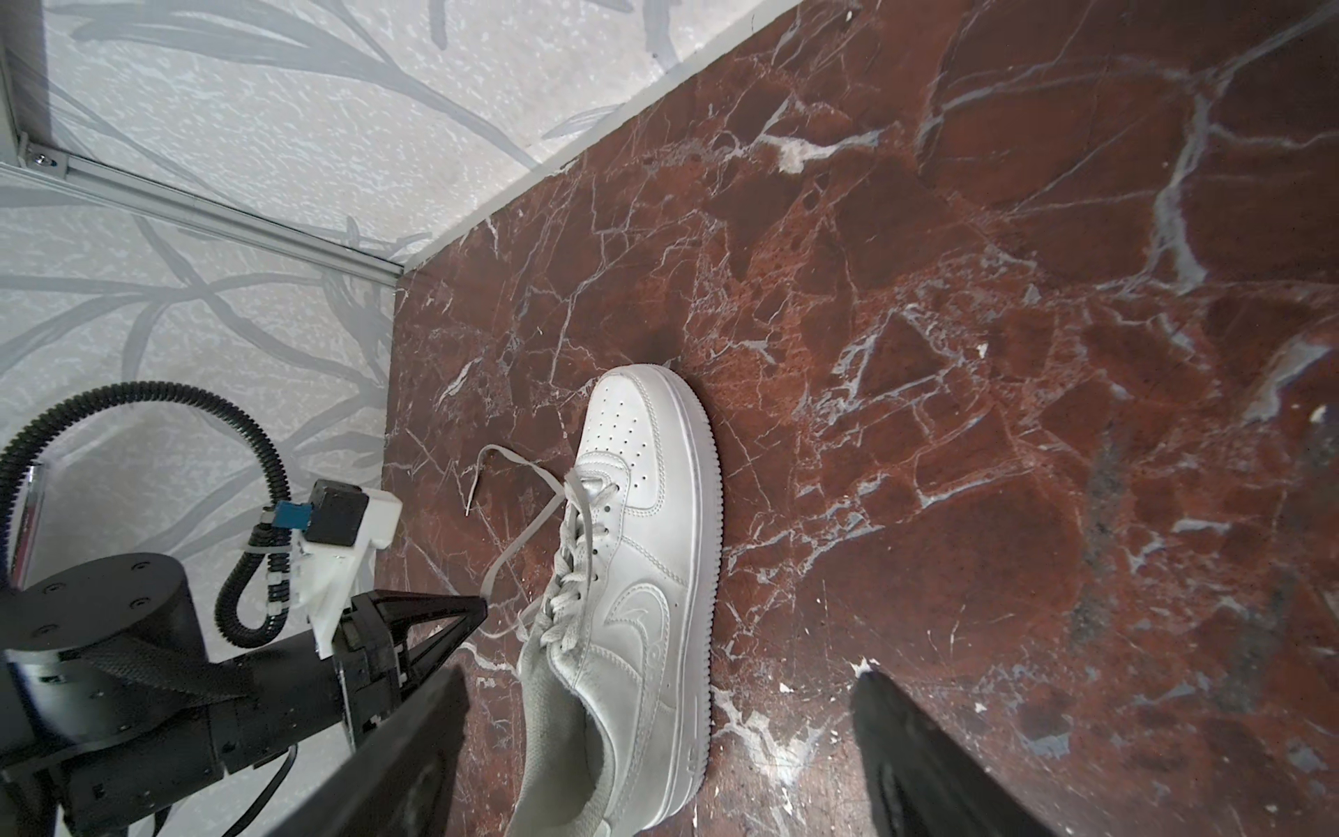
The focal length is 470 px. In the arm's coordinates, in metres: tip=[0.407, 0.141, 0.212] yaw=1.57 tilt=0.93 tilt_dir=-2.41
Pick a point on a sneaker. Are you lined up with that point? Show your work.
Sneaker: pixel (616, 652)
Spot straight below the gripper: (910, 578)
Offset right in the picture ≈ -0.135 m
Offset up in the picture ≈ -0.040 m
Picture right, in the arm's axes = (cos(yaw), sin(yaw)) = (cos(1.57), sin(1.57)) = (0.001, 1.000)
Picture up, in the arm's axes = (-sin(yaw), cos(yaw)) = (-1.000, 0.001)
Move = offset right × picture right + offset up × picture up = -0.135 × (0.001, 1.000) + (-0.040) × (-1.000, 0.001) = (0.040, -0.135) m
Target = tip + move = (0.407, 0.141) + (0.040, -0.135) = (0.447, 0.006) m
Length of the move = √(0.040² + (-0.135)²) = 0.141 m
Lined up (within 0.02 m)? 0.141 ≥ 0.02, so no
